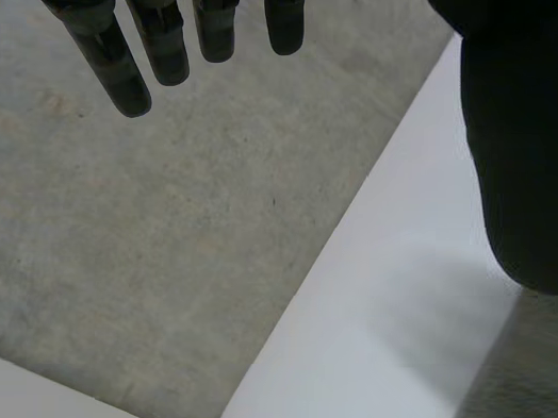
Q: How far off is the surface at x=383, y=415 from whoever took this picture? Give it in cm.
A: 31.4 cm
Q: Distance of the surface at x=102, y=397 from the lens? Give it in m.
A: 0.590 m
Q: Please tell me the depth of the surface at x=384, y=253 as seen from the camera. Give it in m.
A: 0.449 m
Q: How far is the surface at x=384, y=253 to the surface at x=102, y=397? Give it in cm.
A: 44.4 cm
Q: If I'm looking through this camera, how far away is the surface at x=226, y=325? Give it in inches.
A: 24.1 in
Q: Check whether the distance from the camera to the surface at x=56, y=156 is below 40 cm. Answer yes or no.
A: No
